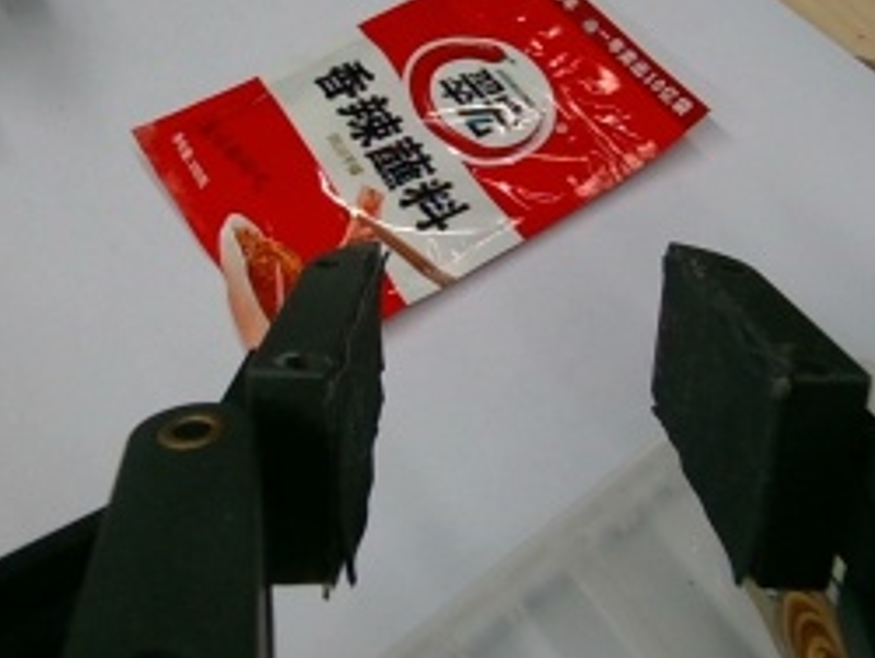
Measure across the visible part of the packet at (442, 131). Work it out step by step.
Actual size ≈ 22.2 cm
Edge pixels: (207, 249), (627, 39)
Apparent size = √((627 − 207)² + (249 − 39)²) = 470 px
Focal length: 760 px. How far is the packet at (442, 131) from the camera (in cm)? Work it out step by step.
Distance from the camera = focal length × actual size ÷ apparent size = 760 × 22.2 ÷ 470 = 35.9 cm
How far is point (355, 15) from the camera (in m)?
0.410
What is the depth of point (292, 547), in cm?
7.4
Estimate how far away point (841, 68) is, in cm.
36.6
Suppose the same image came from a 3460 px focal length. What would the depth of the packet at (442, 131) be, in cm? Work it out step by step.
Distance from the camera = focal length × actual size ÷ apparent size = 3460 × 22.2 ÷ 470 = 163.4 cm
